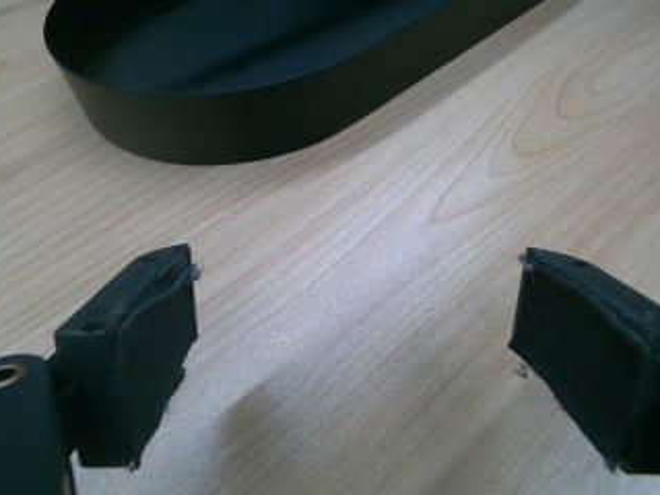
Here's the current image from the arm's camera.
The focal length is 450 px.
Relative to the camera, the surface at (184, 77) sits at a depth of twenty centimetres.
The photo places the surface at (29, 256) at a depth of fourteen centimetres.
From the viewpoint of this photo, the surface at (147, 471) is ten centimetres away.
